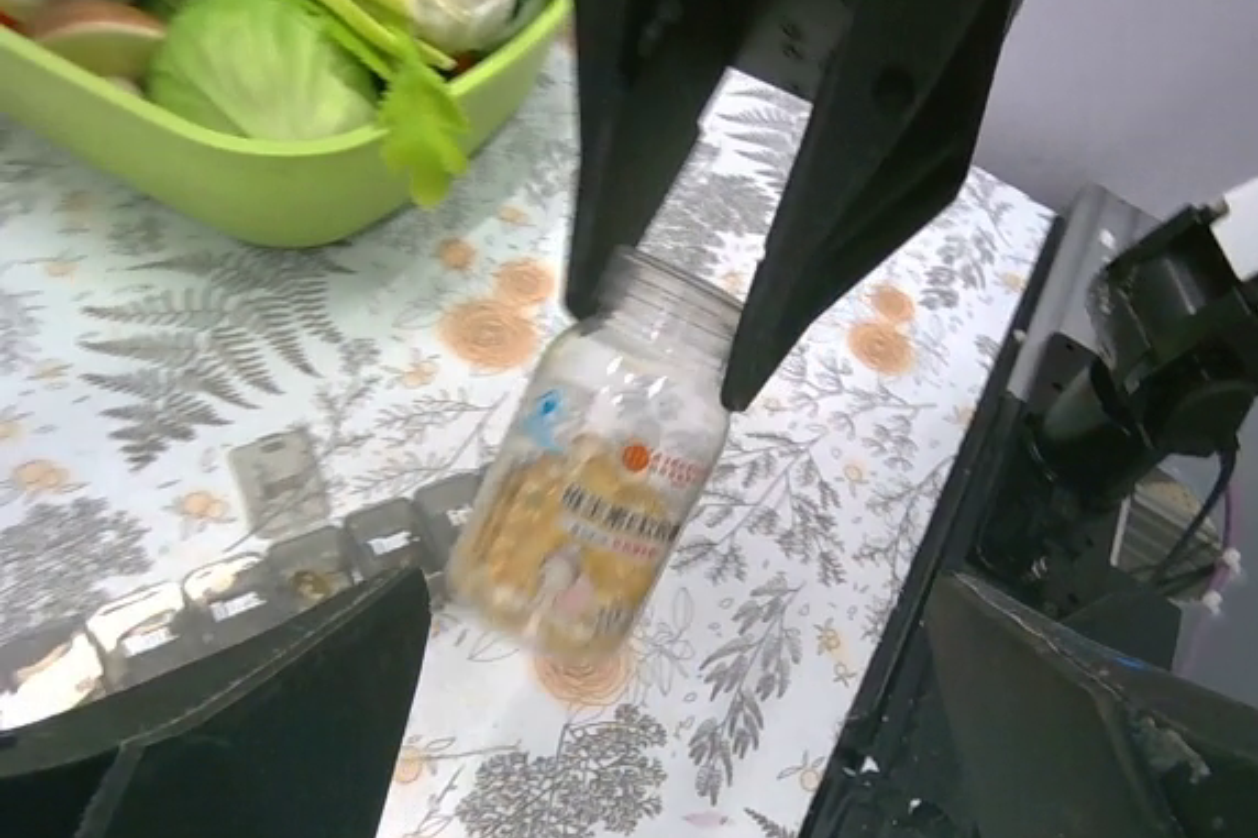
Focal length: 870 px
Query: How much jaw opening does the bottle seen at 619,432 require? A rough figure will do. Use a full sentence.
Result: The true width of the bottle seen at 619,432 is 5 cm.
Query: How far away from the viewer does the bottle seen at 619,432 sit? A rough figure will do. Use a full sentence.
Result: The distance from the camera to the bottle seen at 619,432 comes out to 19 cm.
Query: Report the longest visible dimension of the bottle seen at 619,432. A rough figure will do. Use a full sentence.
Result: The longest measurement of the bottle seen at 619,432 is around 9 cm.
